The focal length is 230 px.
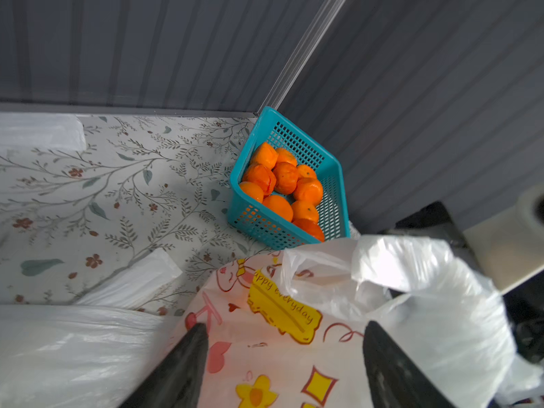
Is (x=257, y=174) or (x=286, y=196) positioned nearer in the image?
(x=257, y=174)

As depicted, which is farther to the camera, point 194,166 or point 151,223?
point 194,166

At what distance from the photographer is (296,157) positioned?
0.66 metres

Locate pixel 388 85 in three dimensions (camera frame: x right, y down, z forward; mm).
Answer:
(312, -296, 593)

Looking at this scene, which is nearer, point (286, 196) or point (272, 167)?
point (272, 167)

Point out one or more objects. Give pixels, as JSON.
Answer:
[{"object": "white printed plastic bag", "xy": [276, 353]}]

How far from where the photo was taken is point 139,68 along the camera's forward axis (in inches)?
17.43

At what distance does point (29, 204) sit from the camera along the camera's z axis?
28.7cm

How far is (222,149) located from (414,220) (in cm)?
45.3

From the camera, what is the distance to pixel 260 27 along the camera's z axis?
542mm

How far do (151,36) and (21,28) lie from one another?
0.16 meters

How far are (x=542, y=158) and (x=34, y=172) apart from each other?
900 millimetres

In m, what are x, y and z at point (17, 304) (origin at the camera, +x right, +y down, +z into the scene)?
(-0.248, 0.092, 0.236)

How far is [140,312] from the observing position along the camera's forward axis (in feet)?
0.91

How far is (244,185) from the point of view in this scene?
416mm

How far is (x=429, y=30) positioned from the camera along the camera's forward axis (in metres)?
0.52

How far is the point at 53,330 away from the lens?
22.4 centimetres

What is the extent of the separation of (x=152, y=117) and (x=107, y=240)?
277 mm
